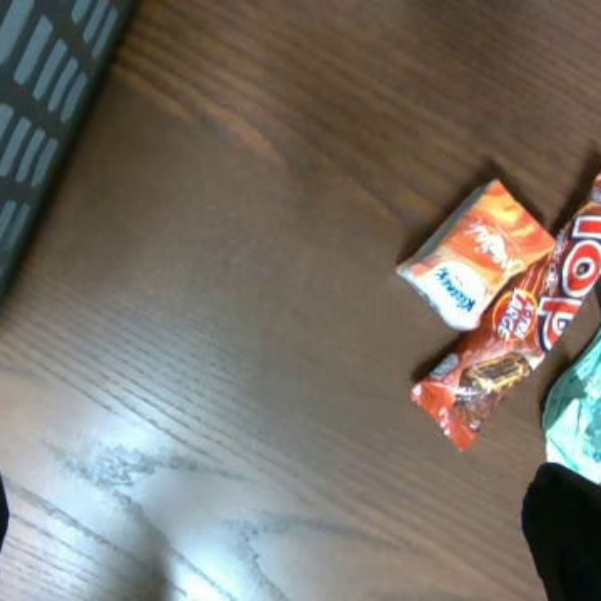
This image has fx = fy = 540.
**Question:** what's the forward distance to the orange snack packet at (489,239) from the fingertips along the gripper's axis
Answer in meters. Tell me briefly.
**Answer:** It's 0.210 meters.

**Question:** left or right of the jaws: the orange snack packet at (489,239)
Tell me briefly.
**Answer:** It's right for the orange snack packet at (489,239).

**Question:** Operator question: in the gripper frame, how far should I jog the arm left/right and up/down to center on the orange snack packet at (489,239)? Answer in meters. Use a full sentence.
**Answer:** It's 0.125 meters to the right and 0.027 meters down in the gripper's frame.

